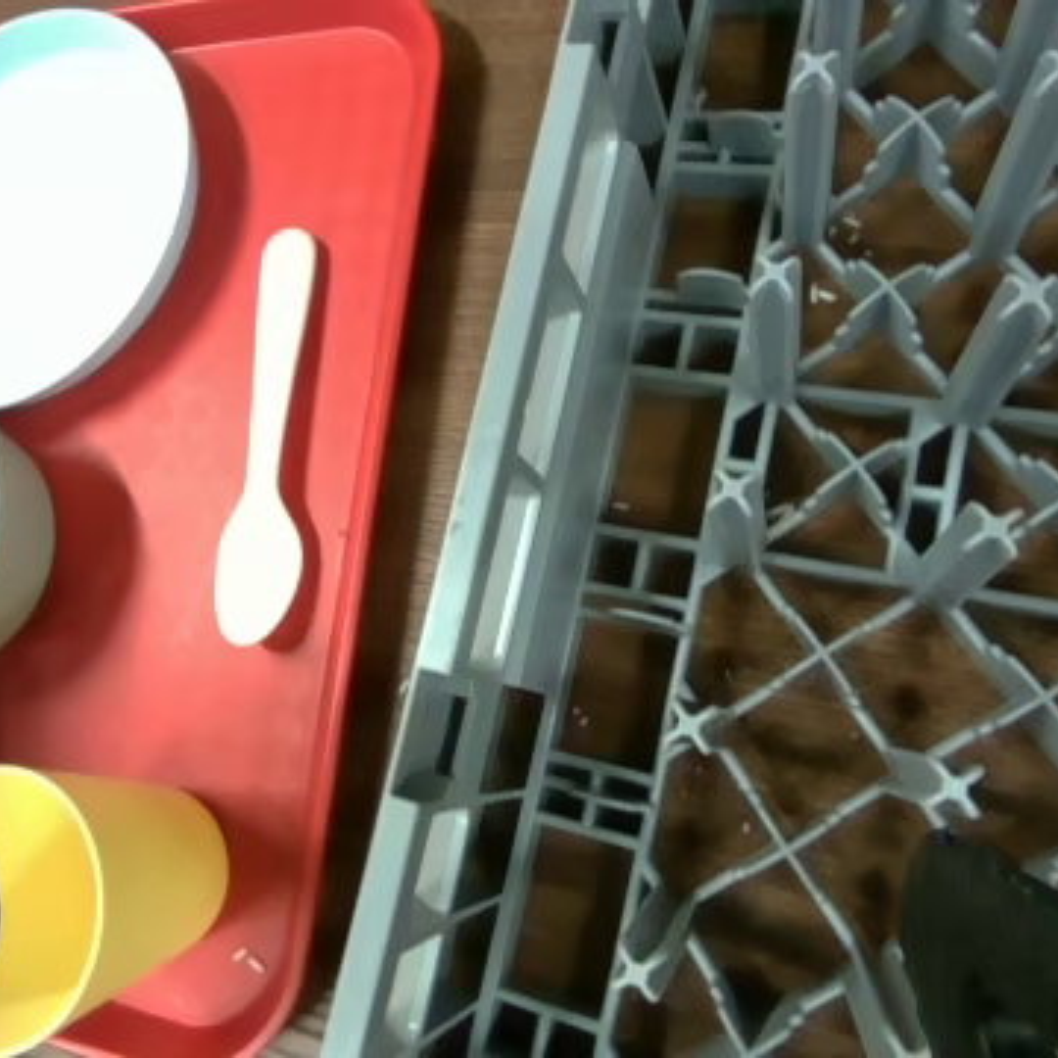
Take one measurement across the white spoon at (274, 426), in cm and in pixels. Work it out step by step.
True size ~ 15.6 cm
Endpoints: (250, 643), (296, 231)
Apparent size = sqrt((296 - 250)**2 + (643 - 231)**2) = 415 px
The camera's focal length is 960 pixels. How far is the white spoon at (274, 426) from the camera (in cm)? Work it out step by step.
Distance = focal length * true size / apparent size = 960 * 15.6 / 415 = 36.1 cm
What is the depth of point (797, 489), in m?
0.286
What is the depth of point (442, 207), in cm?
35.4
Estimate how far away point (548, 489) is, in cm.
25.6
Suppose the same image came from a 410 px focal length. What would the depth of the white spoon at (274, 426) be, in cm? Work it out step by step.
Distance = focal length * true size / apparent size = 410 * 15.6 / 415 = 15.4 cm
